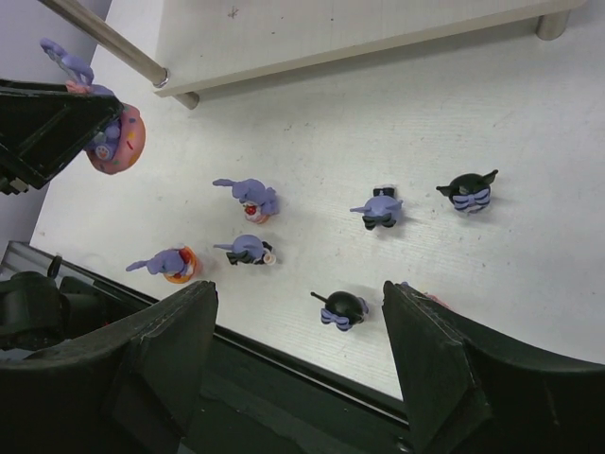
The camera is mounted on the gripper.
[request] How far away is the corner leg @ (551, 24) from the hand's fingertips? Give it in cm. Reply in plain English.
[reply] 37.9 cm, roughly.
